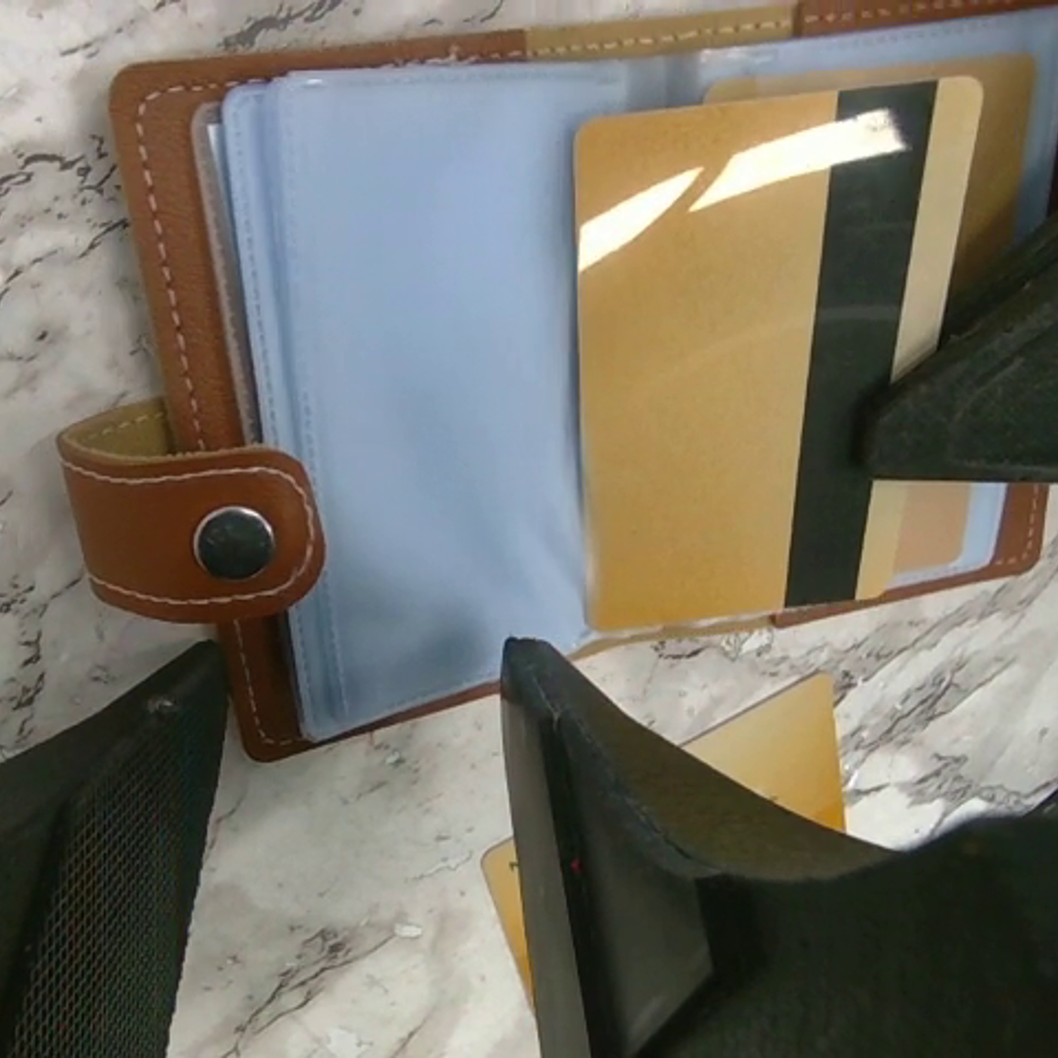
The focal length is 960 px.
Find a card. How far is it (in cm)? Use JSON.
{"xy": [768, 208], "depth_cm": 13.6}
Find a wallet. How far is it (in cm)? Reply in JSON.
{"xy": [364, 490], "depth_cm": 13.9}
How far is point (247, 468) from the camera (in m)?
0.11
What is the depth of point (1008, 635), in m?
0.23
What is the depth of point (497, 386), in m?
0.14
